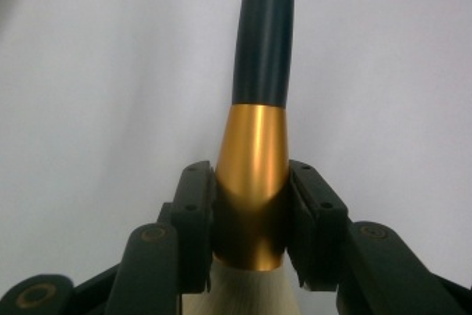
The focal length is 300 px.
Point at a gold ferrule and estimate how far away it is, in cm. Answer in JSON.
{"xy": [253, 164], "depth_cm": 7.8}
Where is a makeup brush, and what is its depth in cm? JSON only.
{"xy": [253, 140], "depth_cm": 7.8}
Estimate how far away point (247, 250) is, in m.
0.079
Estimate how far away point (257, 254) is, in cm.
7.9
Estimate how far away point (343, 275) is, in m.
0.068
